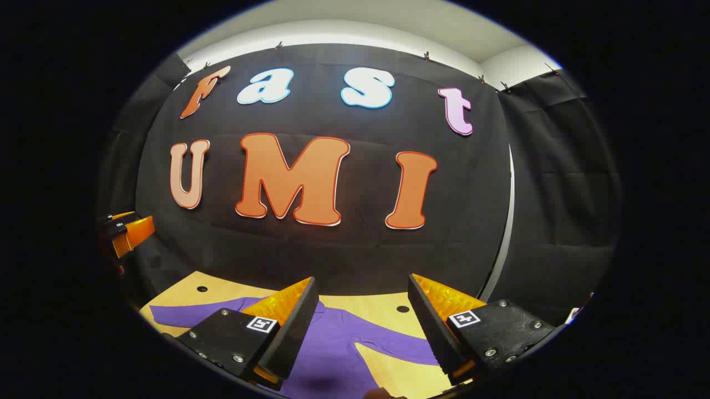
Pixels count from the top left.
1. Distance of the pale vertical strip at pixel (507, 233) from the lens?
About 65.8 cm
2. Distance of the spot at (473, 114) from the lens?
About 57.0 cm
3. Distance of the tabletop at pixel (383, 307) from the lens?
About 61.5 cm
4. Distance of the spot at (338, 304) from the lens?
About 62.2 cm
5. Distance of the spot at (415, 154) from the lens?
About 55.1 cm
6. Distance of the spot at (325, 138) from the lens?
About 48.9 cm
